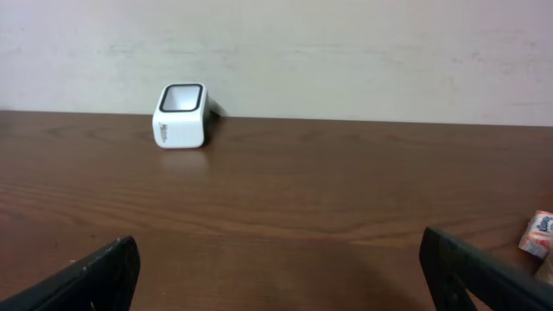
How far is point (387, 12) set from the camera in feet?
1.626

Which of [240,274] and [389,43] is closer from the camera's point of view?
[240,274]

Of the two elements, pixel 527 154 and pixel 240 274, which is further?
pixel 527 154

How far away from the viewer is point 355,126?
58.3cm

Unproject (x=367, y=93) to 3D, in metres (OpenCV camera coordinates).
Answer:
(0.192, -0.125, 0.575)

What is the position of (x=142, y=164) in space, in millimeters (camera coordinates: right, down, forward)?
(-220, 17, 466)

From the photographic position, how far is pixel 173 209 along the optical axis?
0.370m

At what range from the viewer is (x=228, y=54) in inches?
22.27

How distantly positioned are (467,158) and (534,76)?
0.742 ft

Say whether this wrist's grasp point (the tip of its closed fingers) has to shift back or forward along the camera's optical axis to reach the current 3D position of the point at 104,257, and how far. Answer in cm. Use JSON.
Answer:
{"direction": "back", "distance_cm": 1.8}

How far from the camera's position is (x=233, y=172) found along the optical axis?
0.446m

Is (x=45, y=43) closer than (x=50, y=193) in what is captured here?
No

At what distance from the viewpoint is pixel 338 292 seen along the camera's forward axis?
0.266m

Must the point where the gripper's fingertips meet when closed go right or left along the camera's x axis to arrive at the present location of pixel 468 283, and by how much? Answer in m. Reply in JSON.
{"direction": "right", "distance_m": 0.052}

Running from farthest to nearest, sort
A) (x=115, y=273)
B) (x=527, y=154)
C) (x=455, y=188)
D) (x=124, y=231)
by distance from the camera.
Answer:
(x=527, y=154) > (x=455, y=188) > (x=124, y=231) > (x=115, y=273)

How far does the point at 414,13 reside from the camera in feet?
1.612

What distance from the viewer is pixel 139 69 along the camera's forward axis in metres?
0.602

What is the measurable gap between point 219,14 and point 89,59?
31.4 centimetres

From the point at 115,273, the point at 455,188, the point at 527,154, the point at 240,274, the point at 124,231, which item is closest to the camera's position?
the point at 115,273

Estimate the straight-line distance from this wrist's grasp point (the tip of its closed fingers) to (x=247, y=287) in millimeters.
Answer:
202

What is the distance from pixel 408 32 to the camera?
1.665 feet

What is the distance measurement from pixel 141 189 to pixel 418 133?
50.9 centimetres

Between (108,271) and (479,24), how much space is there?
63.5 centimetres

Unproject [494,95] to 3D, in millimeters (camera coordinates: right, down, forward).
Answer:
(433, -116, 545)

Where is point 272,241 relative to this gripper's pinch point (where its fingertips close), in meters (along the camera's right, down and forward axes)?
(-0.001, 0.065, 0.228)

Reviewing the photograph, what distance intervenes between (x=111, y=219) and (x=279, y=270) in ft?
0.745

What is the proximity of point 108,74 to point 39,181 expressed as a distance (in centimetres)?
28.9
